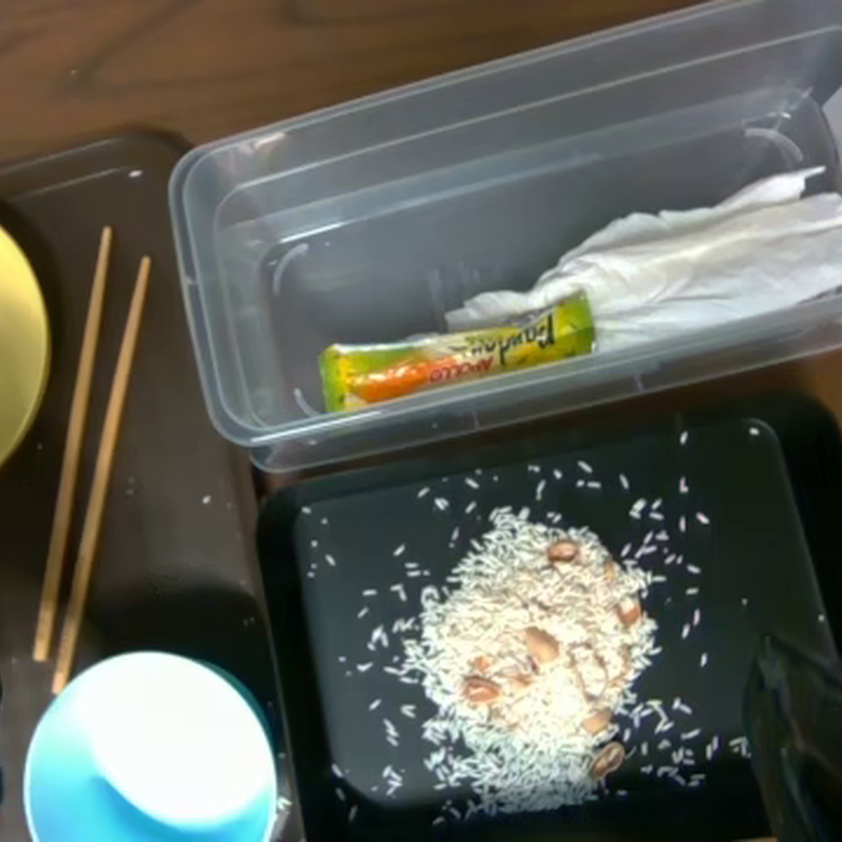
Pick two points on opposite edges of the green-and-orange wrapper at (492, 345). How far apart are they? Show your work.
Real span ≈ 13.1 cm
Edges: (323, 380), (591, 326)
Span in the image = √((591 - 323)² + (380 - 326)²) = 273 px
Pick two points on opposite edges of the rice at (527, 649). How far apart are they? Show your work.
Real span ≈ 13.5 cm
Edges: (471, 789), (577, 529)
Span in the image = √((577 - 471)² + (789 - 529)²) = 281 px
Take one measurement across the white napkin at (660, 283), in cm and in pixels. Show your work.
Real span ≈ 6.1 cm
Edges: (642, 214), (675, 336)
Span in the image = √((675 - 642)² + (336 - 214)²) = 126 px
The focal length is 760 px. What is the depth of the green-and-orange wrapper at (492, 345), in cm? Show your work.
Depth = focal length × real span / span in the image = 760 × 13.1 / 273 = 36.5 cm
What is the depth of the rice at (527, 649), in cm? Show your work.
Depth = focal length × real span / span in the image = 760 × 13.5 / 281 = 36.5 cm
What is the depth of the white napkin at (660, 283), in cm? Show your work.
Depth = focal length × real span / span in the image = 760 × 6.1 / 126 = 36.8 cm
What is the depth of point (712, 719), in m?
0.354
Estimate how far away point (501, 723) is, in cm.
36.5
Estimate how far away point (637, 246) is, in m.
0.366
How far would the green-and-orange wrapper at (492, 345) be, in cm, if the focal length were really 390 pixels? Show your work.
Depth = focal length × real span / span in the image = 390 × 13.1 / 273 = 18.7 cm
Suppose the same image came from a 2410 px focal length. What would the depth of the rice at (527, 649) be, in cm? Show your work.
Depth = focal length × real span / span in the image = 2410 × 13.5 / 281 = 115.8 cm
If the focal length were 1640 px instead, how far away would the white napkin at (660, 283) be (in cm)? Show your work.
Depth = focal length × real span / span in the image = 1640 × 6.1 / 126 = 79.4 cm
